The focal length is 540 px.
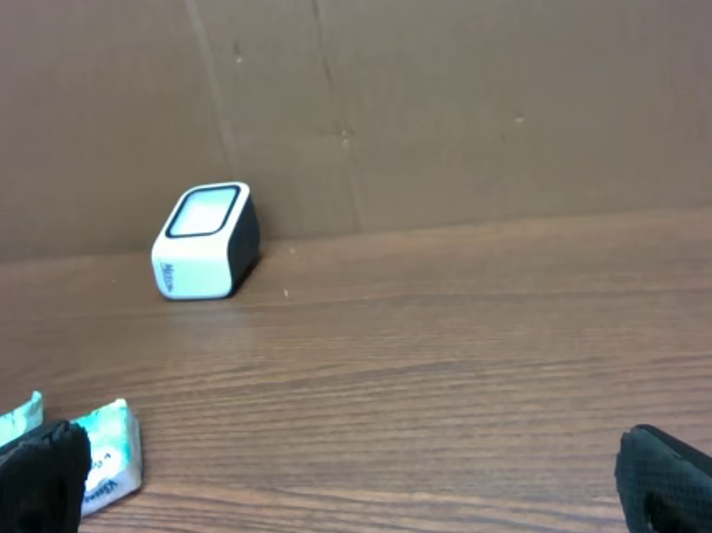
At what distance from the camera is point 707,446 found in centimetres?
29.7

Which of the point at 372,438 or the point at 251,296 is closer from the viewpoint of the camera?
the point at 372,438

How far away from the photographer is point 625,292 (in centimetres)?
44.2

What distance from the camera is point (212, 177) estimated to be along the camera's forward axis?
67.3cm

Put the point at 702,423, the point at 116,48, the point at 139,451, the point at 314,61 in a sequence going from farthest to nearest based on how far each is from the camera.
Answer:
the point at 116,48 > the point at 314,61 > the point at 139,451 > the point at 702,423

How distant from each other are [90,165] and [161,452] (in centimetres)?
47.6

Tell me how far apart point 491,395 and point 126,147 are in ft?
1.815

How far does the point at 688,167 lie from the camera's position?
0.541 meters

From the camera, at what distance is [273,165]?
2.117 feet

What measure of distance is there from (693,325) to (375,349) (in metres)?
0.238

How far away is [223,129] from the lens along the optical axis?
0.638 m

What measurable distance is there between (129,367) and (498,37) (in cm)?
46.9

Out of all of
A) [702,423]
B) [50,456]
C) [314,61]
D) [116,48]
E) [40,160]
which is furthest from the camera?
[40,160]

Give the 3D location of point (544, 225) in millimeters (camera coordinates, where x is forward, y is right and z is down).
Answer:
(581, 206, -45)

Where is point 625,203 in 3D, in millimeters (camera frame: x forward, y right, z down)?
(572, 291, -68)

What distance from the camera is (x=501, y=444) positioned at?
325mm

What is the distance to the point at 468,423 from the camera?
13.65 inches

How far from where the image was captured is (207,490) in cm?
33.7

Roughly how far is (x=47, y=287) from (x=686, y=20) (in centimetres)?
76.9

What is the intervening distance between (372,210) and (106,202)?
1.219 ft

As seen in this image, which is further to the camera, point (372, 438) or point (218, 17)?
point (218, 17)

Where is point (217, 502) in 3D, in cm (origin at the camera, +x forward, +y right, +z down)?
(32.8, -8.4, 14.3)

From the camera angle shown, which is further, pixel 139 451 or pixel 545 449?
pixel 139 451
